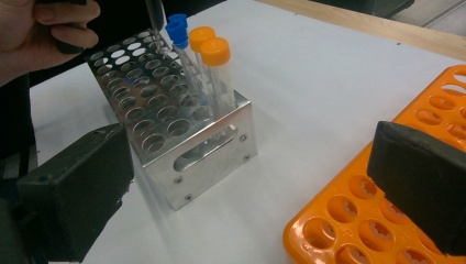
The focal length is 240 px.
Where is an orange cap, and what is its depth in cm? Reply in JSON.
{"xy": [214, 46], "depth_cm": 16.6}
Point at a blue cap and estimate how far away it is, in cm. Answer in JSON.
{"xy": [178, 17], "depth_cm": 21.6}
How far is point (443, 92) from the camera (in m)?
0.20
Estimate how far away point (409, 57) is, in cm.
32.0
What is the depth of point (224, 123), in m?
0.20
